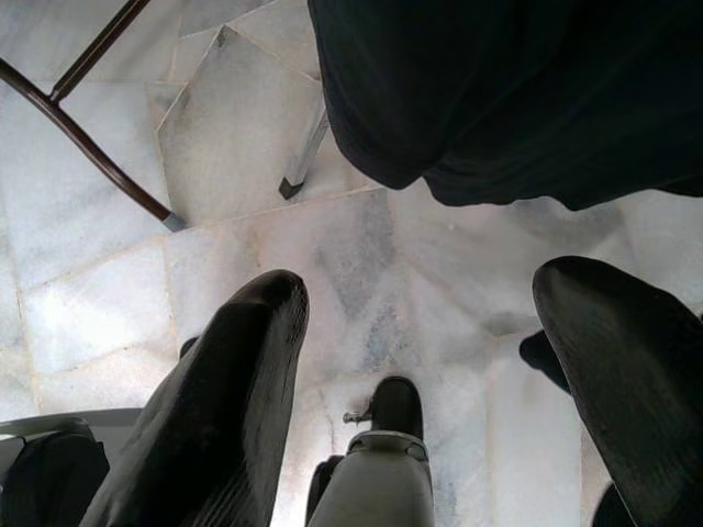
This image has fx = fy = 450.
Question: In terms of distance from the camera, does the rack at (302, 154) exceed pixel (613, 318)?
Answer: Yes.

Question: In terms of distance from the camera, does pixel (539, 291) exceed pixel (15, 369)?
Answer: No.

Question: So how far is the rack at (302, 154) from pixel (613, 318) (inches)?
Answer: That's roughly 23.6 inches.

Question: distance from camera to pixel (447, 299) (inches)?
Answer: It's 25.8 inches away.

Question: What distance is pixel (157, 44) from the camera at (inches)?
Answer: Pixel (157, 44) sits about 28.4 inches away.

